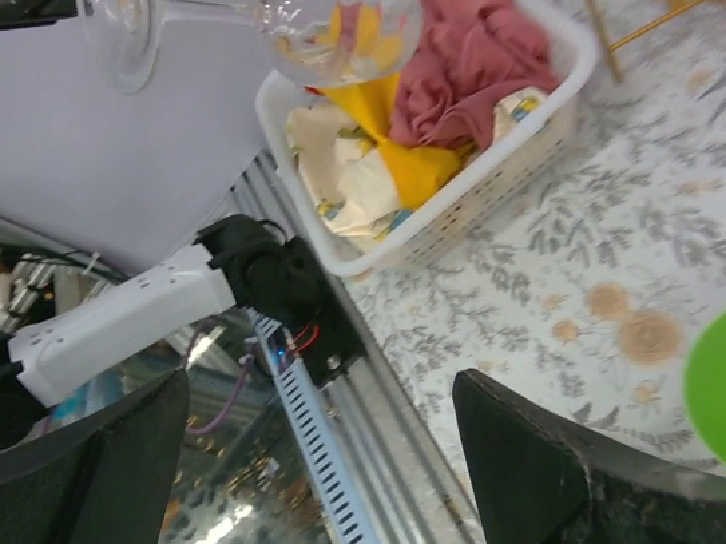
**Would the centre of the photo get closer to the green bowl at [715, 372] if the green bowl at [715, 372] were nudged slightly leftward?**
Yes

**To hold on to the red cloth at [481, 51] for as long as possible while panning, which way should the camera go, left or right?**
Right

